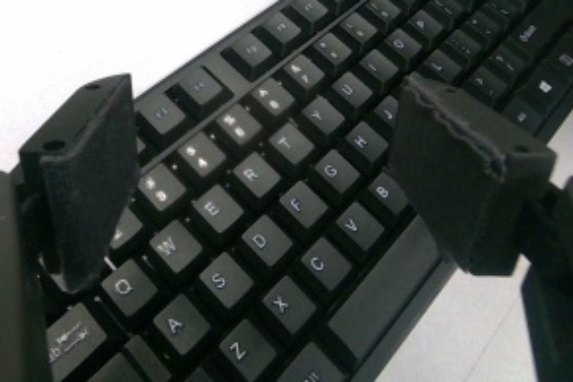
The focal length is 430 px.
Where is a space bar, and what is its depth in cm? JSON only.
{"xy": [359, 323], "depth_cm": 13.6}
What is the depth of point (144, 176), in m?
0.148
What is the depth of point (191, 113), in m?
0.165
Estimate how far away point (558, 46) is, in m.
0.203
